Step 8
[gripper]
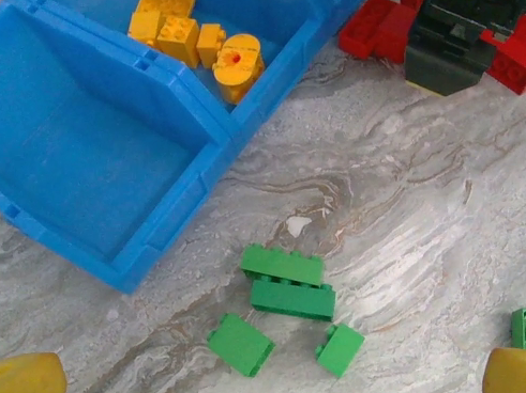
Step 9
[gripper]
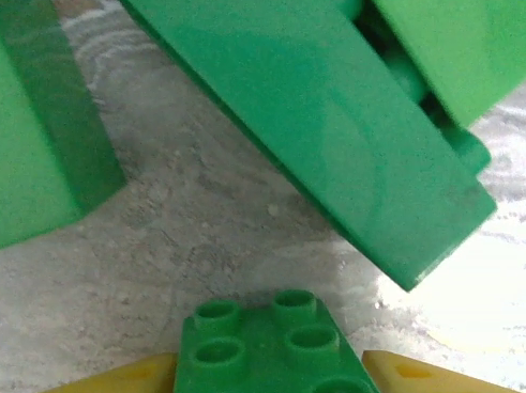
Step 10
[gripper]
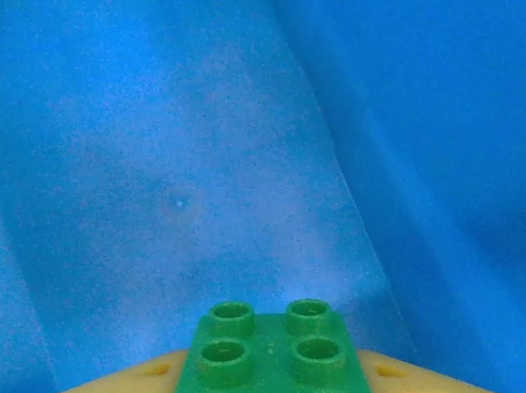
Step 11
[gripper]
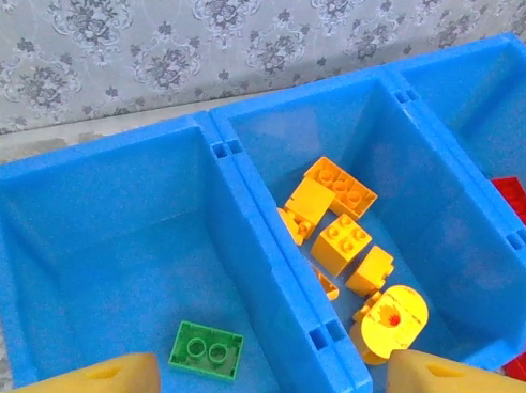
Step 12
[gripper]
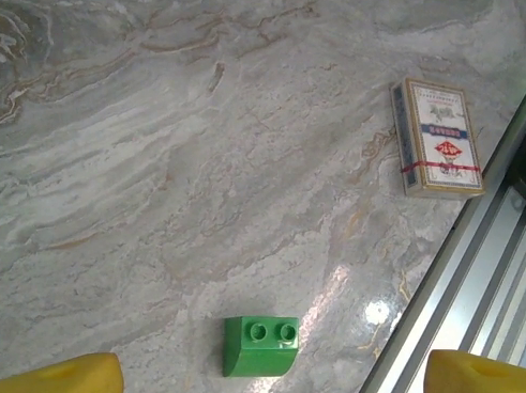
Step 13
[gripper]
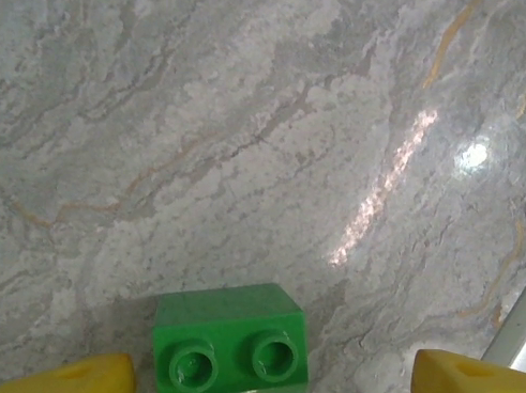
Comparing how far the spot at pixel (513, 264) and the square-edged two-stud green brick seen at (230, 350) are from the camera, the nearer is the square-edged two-stud green brick seen at (230, 350).
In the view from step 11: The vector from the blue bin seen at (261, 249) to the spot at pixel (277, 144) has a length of 0.13m.
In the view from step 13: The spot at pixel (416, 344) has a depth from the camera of 0.12m.
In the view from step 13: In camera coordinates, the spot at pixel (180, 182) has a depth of 0.11m.
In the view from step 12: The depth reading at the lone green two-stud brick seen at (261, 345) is 0.20m.
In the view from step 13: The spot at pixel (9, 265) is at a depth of 0.10m.
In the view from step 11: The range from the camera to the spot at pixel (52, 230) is 0.31m.
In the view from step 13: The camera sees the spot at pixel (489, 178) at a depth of 0.13m.
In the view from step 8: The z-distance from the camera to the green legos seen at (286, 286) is 0.32m.
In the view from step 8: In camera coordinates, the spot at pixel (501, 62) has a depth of 0.38m.
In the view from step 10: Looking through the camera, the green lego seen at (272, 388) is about 0.07m away.
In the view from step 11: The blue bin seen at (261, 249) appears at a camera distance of 0.25m.
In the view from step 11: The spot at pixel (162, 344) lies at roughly 0.32m from the camera.
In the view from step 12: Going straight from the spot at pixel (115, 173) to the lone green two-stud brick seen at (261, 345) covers 0.12m.
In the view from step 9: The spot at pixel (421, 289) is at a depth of 0.10m.
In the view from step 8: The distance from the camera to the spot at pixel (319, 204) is 0.38m.
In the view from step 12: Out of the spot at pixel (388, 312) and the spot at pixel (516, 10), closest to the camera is the spot at pixel (388, 312).
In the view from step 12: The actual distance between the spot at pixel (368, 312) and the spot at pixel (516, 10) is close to 0.37m.
